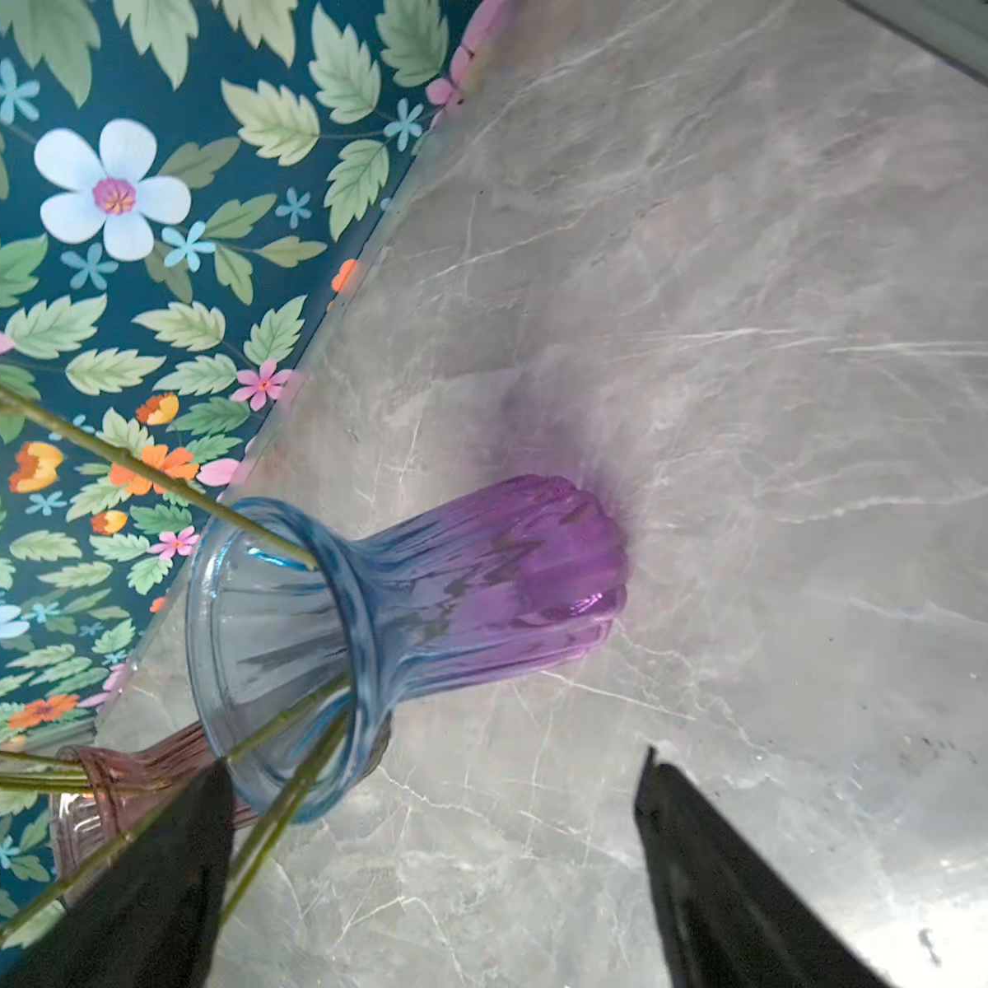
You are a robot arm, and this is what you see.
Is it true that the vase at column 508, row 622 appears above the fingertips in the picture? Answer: yes
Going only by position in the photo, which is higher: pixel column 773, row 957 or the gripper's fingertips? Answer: the gripper's fingertips
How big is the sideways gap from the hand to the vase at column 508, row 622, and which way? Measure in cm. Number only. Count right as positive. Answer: 4.0
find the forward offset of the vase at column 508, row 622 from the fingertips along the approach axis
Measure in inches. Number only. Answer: 5.6
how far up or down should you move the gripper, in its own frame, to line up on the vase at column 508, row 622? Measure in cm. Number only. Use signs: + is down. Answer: 8.3
